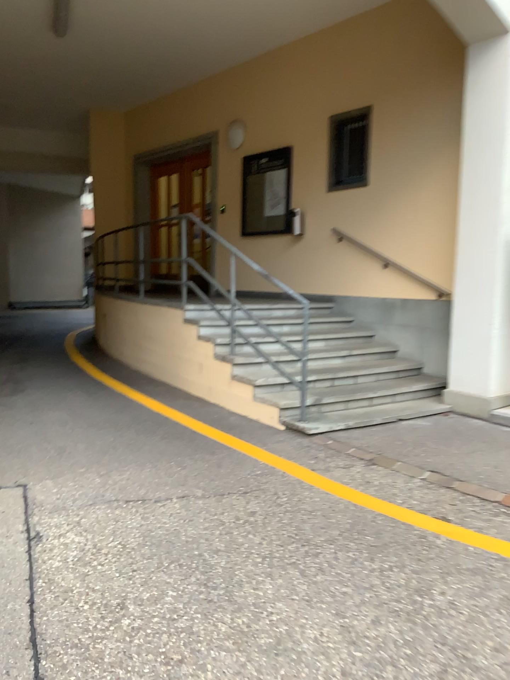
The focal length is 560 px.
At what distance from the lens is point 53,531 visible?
2.75 metres

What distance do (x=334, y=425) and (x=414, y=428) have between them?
671mm

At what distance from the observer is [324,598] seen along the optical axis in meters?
2.34

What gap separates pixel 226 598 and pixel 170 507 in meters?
0.85

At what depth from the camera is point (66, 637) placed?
80.8 inches

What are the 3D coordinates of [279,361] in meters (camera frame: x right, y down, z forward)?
(0.21, 0.25, 4.82)

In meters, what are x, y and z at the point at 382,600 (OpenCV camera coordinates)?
(0.53, 1.11, 2.33)

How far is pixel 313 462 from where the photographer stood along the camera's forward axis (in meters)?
3.86

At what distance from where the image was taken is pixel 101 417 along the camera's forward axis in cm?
459

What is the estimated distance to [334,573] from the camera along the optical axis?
251cm

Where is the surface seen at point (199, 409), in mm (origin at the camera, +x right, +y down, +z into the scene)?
(-477, 667, 4906)

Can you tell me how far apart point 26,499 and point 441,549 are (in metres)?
2.17

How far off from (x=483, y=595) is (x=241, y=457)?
185cm

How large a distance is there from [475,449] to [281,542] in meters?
2.03

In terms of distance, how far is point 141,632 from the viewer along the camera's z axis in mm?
2090

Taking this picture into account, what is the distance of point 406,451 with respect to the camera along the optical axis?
4082mm

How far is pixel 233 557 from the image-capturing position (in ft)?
8.57
